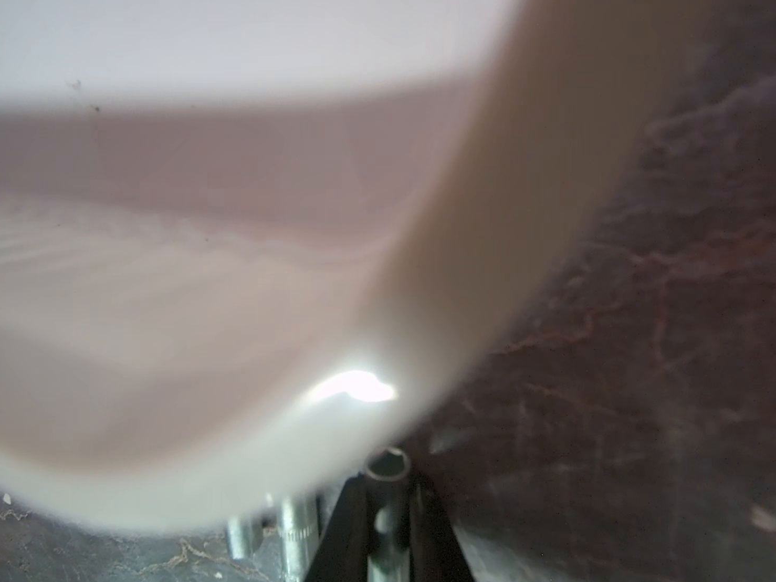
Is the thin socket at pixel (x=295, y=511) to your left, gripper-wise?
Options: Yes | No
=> Yes
